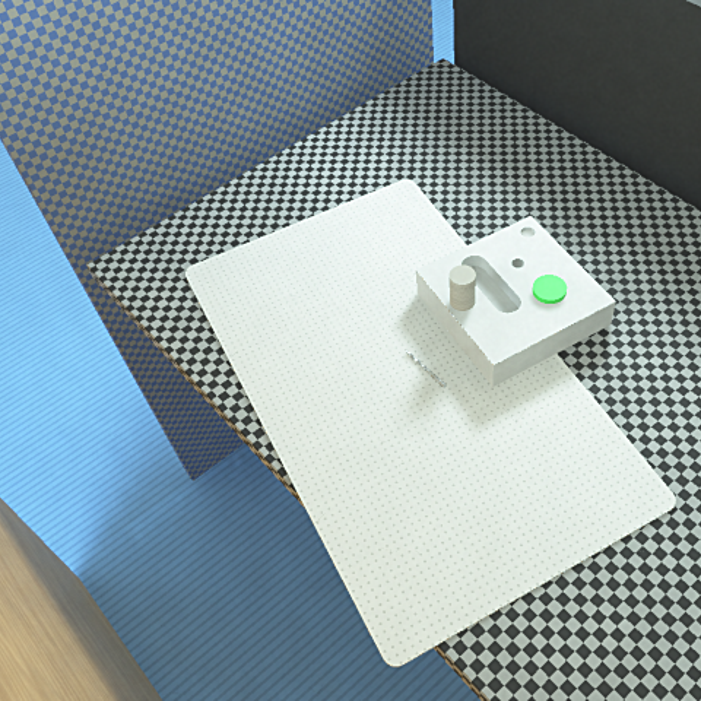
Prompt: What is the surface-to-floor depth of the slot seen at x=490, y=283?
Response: 21 millimetres

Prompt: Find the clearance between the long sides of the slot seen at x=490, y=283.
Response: 35 millimetres

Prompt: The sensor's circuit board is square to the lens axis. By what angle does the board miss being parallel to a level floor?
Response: 38 deg

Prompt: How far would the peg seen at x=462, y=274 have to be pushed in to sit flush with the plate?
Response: 49 millimetres

